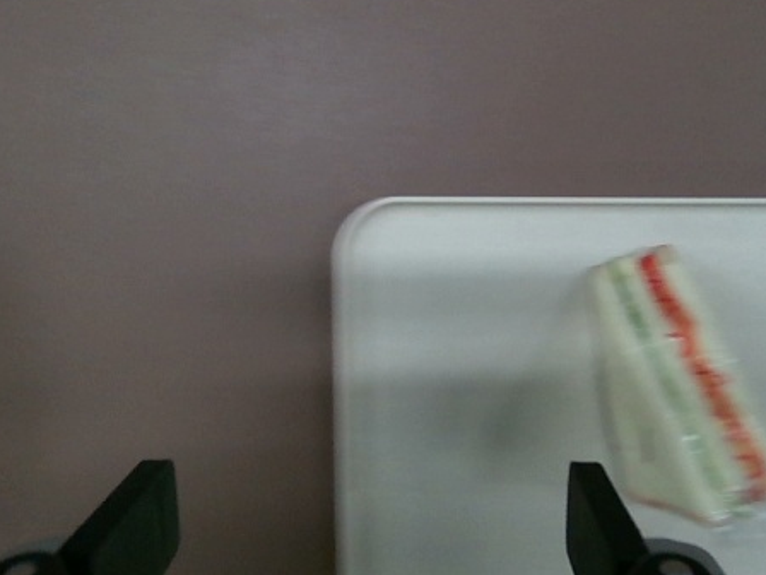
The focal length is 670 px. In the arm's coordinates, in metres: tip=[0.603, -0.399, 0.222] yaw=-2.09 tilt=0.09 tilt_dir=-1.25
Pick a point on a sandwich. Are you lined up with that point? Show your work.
Sandwich: at (689, 391)
Spot straight below the gripper: (381, 310)
Offset right in the picture ≈ 0.149 m
Offset up in the picture ≈ -0.030 m
Picture right, in the arm's axes = (cos(yaw), sin(yaw)) = (cos(-2.09), sin(-2.09)) = (-0.496, -0.868)
Picture up, in the arm's axes = (-sin(yaw), cos(yaw)) = (0.868, -0.496)
Move = offset right · picture right + offset up · picture up = 0.149 · (-0.496, -0.868) + (-0.030) · (0.868, -0.496) = (-0.100, -0.114) m
Target = tip + move = (0.603, -0.399) + (-0.100, -0.114) = (0.503, -0.513) m
Distance to move = √((-0.100)² + (-0.114)²) = 0.152 m
Lined up (within 0.02 m)? 0.152 ≥ 0.02, so no
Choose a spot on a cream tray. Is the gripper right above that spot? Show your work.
Cream tray: at (457, 351)
Spot straight below the gripper: (381, 310)
Offset right in the picture ≈ 0.043 m
Offset up in the picture ≈ -0.025 m
Picture right, in the arm's axes = (cos(yaw), sin(yaw)) = (cos(-2.09), sin(-2.09)) = (-0.496, -0.868)
Picture up, in the arm's axes = (-sin(yaw), cos(yaw)) = (0.868, -0.496)
Move = offset right · picture right + offset up · picture up = 0.043 · (-0.496, -0.868) + (-0.025) · (0.868, -0.496) = (-0.043, -0.025) m
Target = tip + move = (0.603, -0.399) + (-0.043, -0.025) = (0.560, -0.424) m
Distance to move = √((-0.043)² + (-0.025)²) = 0.050 m
Lined up (within 0.02 m)? 0.050 ≥ 0.02, so no
